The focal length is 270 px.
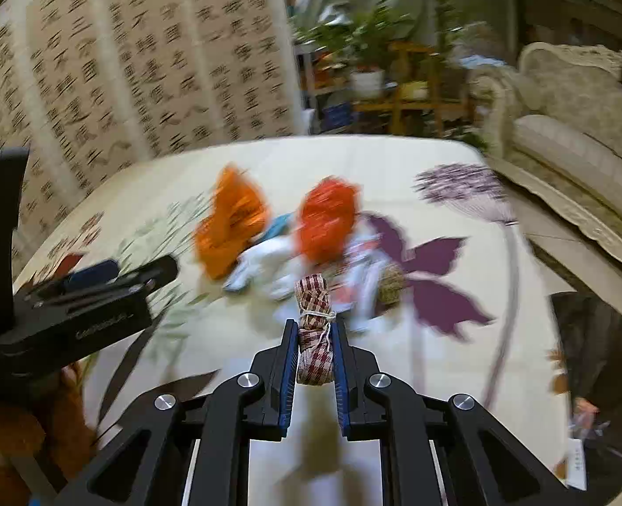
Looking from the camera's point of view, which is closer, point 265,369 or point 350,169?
point 265,369

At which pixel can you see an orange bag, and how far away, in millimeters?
(231, 229), 212 millimeters

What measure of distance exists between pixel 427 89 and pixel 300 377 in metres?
1.279

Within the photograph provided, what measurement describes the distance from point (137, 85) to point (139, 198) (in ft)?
2.032

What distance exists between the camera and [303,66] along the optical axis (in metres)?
1.085

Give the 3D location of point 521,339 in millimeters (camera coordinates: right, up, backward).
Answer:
(138, -55, -132)

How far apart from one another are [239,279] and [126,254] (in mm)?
177

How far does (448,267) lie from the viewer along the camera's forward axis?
0.188 metres

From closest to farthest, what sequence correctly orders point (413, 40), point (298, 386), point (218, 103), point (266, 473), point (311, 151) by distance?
1. point (266, 473)
2. point (298, 386)
3. point (311, 151)
4. point (218, 103)
5. point (413, 40)

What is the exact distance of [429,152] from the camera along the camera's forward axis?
33.1 centimetres

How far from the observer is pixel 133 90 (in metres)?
0.640

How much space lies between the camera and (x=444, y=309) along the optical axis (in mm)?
163

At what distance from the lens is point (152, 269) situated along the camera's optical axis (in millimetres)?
148

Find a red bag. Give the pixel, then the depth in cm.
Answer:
(326, 225), 17.4 cm

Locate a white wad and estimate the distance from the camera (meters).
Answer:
(266,260), 0.175 meters

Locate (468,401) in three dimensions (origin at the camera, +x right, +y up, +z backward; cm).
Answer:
(4.5, -4.2, -6.0)

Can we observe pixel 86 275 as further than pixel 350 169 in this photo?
No

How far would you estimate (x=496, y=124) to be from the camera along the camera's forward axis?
3.639 feet

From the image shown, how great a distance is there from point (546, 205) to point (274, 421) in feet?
5.821

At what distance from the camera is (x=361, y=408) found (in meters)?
0.067
